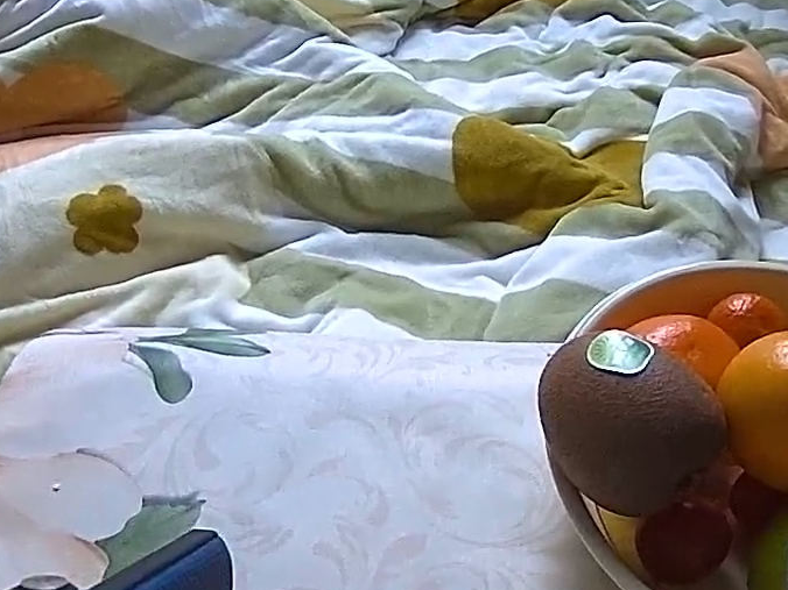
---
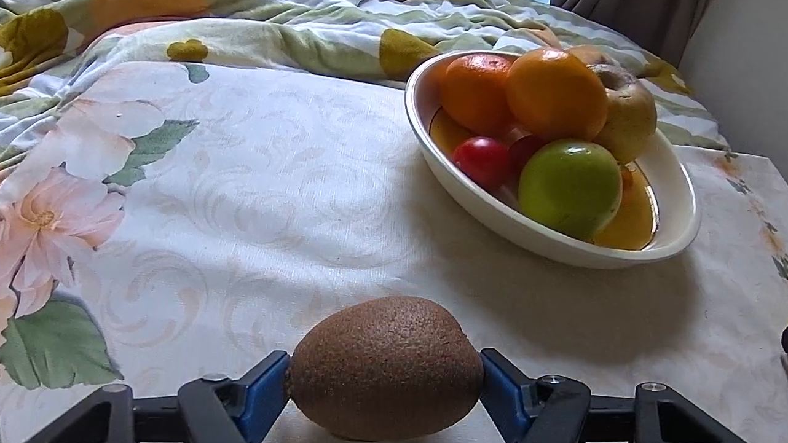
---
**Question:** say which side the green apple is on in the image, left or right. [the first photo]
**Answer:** Right.

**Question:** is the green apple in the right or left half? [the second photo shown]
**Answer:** Right.

